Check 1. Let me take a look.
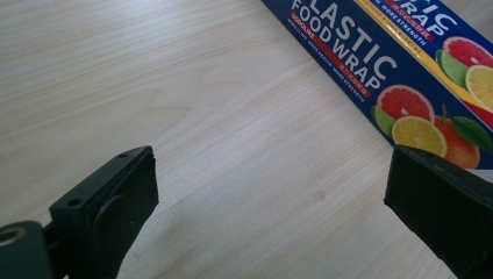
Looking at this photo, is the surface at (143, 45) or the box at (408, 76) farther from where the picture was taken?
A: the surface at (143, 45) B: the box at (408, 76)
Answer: A
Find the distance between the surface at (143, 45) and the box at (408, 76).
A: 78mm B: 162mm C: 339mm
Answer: B
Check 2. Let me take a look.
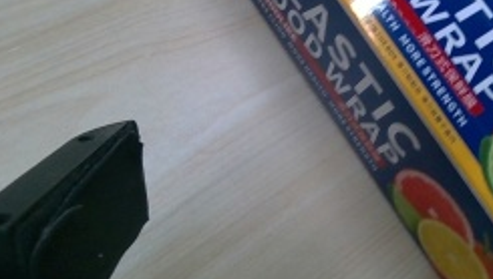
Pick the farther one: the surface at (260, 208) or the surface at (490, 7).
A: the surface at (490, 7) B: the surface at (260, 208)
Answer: B
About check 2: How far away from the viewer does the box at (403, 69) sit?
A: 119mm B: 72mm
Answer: A
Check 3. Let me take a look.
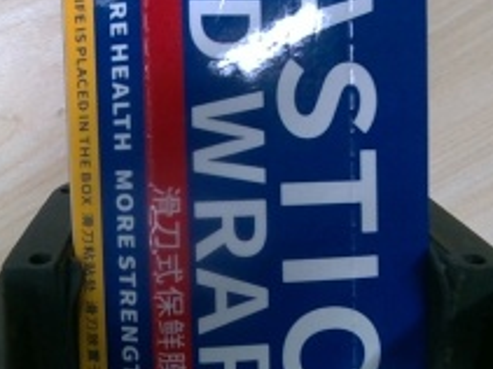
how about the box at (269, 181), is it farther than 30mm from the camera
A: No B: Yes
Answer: B
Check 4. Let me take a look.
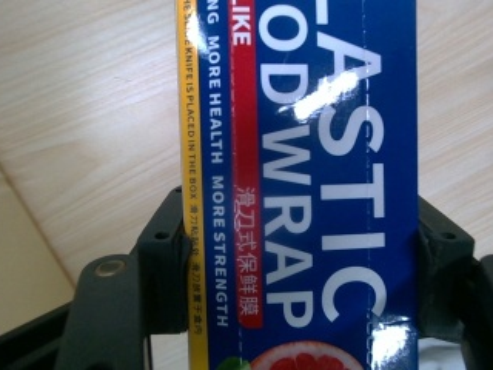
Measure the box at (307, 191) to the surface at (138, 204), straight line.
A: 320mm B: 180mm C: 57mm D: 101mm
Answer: B
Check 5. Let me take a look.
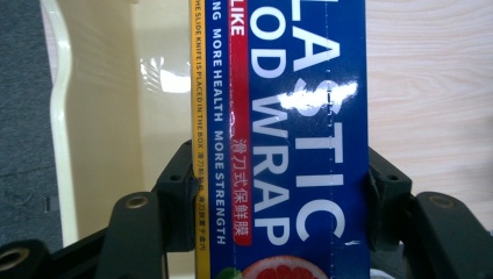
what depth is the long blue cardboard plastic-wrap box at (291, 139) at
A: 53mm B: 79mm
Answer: B
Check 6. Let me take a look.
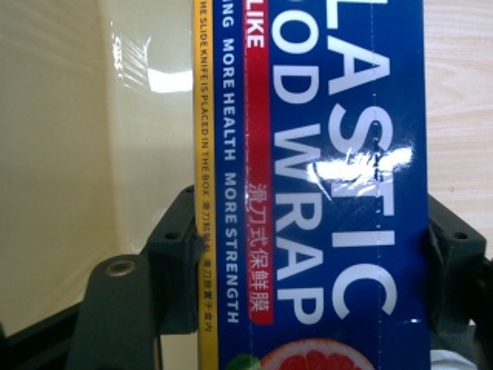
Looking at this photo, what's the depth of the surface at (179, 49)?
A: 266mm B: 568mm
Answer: A
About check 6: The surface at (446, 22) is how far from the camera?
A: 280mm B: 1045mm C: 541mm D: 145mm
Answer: A
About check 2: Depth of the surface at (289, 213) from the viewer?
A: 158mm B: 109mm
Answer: A
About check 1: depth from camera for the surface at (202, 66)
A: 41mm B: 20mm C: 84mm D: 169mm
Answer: D
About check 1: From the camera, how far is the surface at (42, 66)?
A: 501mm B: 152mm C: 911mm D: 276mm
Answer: B
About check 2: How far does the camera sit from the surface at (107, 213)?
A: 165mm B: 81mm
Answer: B
